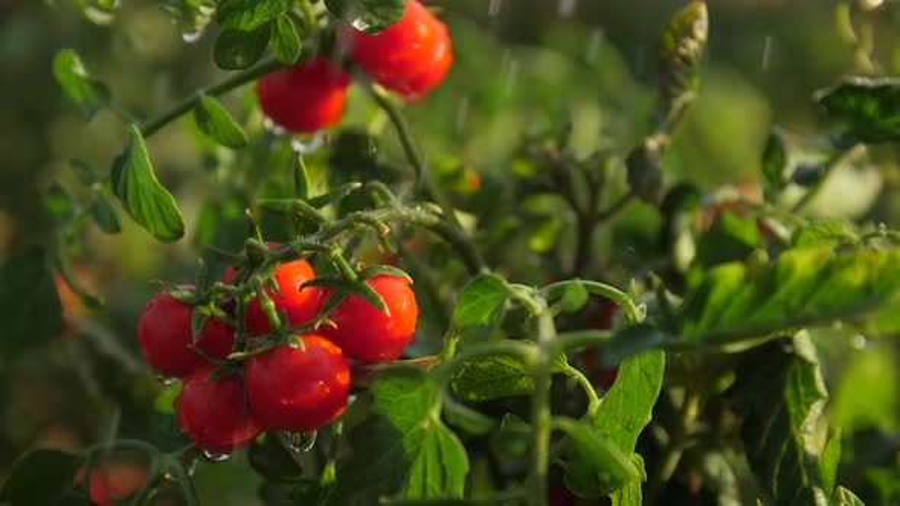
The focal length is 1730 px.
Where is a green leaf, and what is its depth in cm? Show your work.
Location: (621, 418)
Edges: (583, 494), (655, 351)
Apparent span = sqrt((655 - 583)**2 + (494 - 351)**2) = 160 px
Actual span ~ 4.3 cm
Distance = focal length * actual span / apparent span = 1730 * 4.3 / 160 = 46.5 cm
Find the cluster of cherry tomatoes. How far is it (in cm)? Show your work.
Location: (281, 366)
Edges: (159, 372), (415, 320)
Apparent span = sqrt((415 - 159)**2 + (372 - 320)**2) = 261 px
Actual span ~ 7.4 cm
Distance = focal length * actual span / apparent span = 1730 * 7.4 / 261 = 49.0 cm
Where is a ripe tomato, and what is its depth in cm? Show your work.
Location: (298, 386)
Edges: (249, 403), (347, 368)
Apparent span = sqrt((347 - 249)**2 + (403 - 368)**2) = 104 px
Actual span ~ 2.9 cm
Distance = focal length * actual span / apparent span = 1730 * 2.9 / 104 = 48.2 cm
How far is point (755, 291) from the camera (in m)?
0.419
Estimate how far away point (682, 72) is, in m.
0.598
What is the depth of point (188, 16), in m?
0.527
